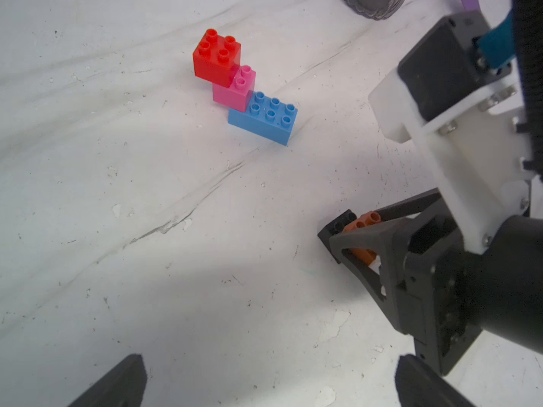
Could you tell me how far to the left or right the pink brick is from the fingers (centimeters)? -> Just about 4 centimetres to the left.
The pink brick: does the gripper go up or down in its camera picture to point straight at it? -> Up, toward the pink brick.
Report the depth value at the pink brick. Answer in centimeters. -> 23 centimetres from the camera.
